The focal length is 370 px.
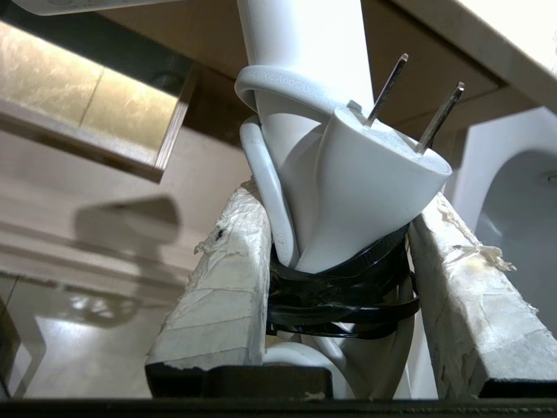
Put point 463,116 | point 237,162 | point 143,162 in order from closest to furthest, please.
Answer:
1. point 463,116
2. point 143,162
3. point 237,162

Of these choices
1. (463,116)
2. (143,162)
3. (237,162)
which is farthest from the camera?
(237,162)

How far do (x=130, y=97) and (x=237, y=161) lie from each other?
0.384 meters

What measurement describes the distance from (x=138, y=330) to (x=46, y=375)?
0.712 feet

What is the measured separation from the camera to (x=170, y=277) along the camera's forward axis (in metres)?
0.704

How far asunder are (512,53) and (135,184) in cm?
64.9

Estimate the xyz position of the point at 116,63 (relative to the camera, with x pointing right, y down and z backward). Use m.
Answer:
(-0.318, -0.287, -0.763)

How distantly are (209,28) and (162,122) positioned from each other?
0.532 metres

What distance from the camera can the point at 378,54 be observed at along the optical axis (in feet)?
1.372

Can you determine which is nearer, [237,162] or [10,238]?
[10,238]

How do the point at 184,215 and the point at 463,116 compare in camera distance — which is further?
the point at 184,215

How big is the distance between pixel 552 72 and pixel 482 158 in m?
0.327

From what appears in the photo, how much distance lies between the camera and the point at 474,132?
0.633m

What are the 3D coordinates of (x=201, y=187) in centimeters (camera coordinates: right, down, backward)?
(-15.7, -4.5, -78.9)

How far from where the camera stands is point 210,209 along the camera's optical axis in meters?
0.794

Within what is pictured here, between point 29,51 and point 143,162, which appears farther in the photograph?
point 29,51

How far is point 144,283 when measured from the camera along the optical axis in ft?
2.005

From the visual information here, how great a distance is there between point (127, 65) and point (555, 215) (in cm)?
108.7

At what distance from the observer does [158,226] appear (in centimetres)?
75.8

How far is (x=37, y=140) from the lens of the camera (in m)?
0.682

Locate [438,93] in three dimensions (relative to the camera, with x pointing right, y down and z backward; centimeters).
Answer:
(20.6, -14.8, -46.4)

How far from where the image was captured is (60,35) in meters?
0.731

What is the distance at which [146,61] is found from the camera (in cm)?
78.1
